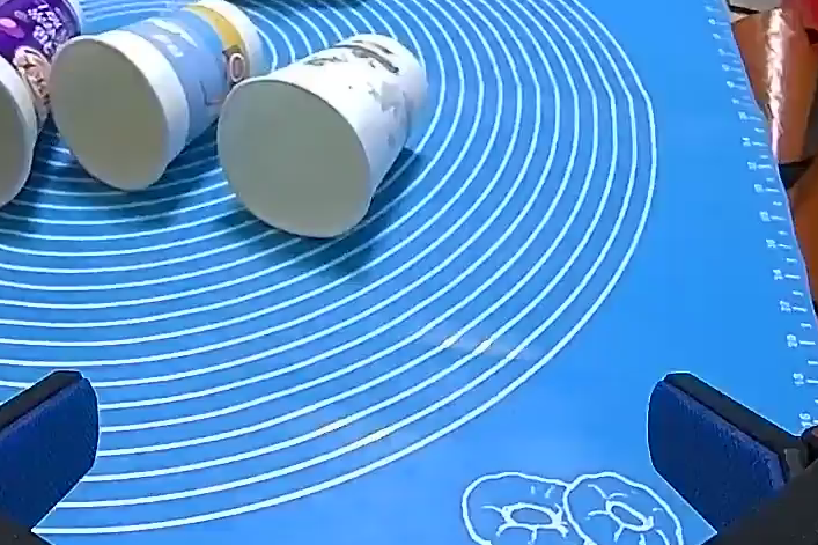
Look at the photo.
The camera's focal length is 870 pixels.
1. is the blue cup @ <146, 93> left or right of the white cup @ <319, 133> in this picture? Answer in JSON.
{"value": "left"}
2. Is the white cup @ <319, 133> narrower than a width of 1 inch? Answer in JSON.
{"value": false}
